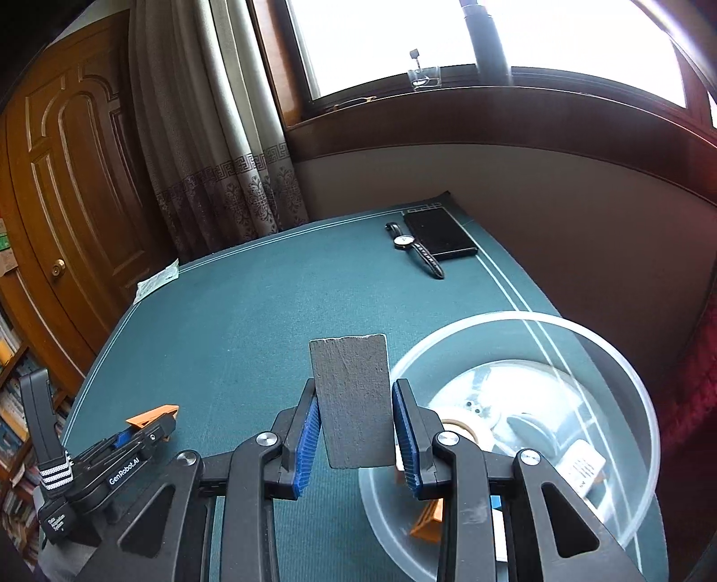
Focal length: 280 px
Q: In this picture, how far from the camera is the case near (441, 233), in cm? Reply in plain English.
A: The case near (441, 233) has a depth from the camera of 39.6 centimetres.
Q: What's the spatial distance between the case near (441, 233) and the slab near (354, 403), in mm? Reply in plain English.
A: The case near (441, 233) and the slab near (354, 403) sit about 356 millimetres from each other.
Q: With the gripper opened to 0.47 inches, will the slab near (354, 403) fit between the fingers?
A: no
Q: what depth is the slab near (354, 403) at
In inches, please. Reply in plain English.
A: From the viewpoint of this photo, the slab near (354, 403) is 4.1 inches away.
